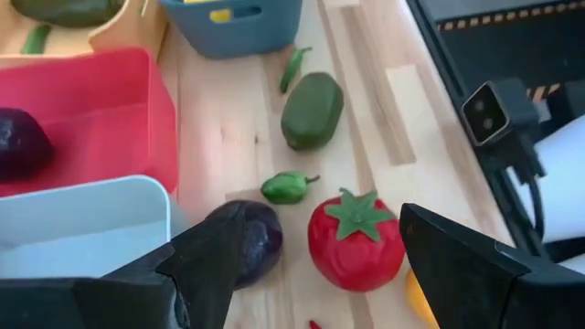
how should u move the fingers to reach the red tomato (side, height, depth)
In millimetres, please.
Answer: Right 27 millimetres, then down 50 millimetres, then forward 62 millimetres
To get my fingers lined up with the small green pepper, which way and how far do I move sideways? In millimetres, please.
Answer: Left 16 millimetres
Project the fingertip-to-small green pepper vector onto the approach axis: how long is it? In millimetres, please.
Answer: 129 millimetres
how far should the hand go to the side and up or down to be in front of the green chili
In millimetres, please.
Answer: Left 14 millimetres, then up 47 millimetres
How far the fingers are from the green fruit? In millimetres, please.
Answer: 154 millimetres
